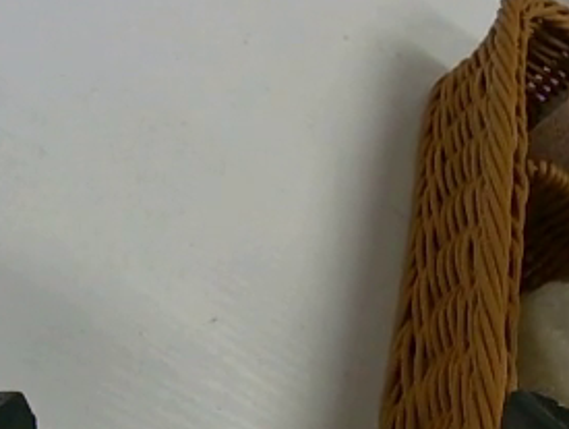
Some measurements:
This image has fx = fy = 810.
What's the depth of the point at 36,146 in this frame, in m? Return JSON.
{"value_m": 0.261}
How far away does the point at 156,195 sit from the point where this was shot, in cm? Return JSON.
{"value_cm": 27.7}
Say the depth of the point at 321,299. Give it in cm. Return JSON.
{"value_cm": 29.5}
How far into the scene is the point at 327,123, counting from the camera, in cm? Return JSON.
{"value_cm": 35.0}
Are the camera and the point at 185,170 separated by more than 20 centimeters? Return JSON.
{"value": true}
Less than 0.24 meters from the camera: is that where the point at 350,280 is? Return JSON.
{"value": false}
